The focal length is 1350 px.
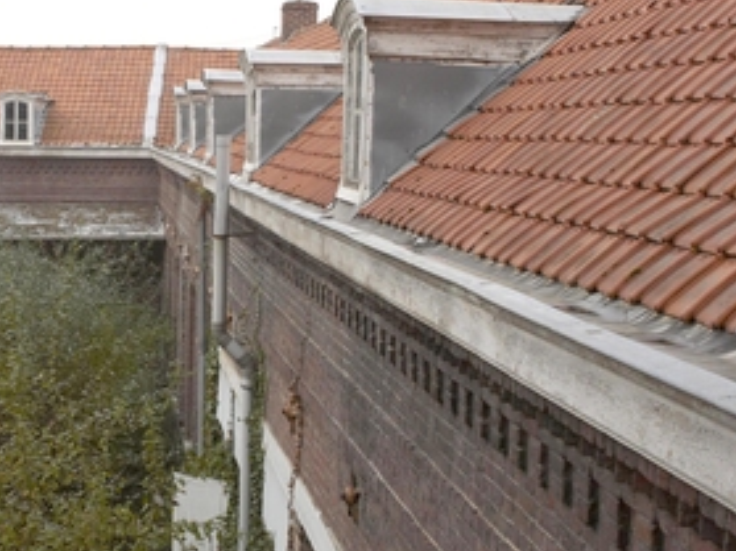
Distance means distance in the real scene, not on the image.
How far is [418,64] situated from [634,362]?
3.72 meters

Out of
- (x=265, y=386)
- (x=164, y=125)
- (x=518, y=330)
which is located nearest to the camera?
(x=518, y=330)

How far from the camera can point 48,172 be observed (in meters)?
26.2

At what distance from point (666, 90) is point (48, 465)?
22.0 feet

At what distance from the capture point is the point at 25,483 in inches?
393

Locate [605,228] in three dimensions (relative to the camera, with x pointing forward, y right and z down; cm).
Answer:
(386, 64, -14)

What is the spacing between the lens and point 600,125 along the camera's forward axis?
15.5 ft

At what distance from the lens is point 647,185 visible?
3922 millimetres

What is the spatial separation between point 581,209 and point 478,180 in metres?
1.19

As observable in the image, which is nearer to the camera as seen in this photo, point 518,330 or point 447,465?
point 518,330

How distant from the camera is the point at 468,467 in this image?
178 inches

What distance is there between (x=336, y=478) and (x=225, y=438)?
434 centimetres

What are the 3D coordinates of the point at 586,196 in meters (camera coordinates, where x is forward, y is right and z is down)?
(4.21, 0.64, -0.24)

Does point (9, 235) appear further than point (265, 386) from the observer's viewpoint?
Yes

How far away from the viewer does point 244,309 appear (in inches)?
414

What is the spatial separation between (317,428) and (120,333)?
949cm

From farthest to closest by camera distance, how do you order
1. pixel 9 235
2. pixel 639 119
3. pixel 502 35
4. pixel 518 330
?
pixel 9 235 → pixel 502 35 → pixel 639 119 → pixel 518 330

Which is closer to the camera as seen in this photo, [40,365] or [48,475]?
[48,475]

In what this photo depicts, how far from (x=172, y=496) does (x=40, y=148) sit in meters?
16.2

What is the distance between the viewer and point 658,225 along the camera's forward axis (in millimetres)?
3618

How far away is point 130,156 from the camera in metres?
26.1

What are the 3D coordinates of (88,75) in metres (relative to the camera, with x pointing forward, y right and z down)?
(27.54, -5.80, -4.17)

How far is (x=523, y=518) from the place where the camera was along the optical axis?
402 centimetres
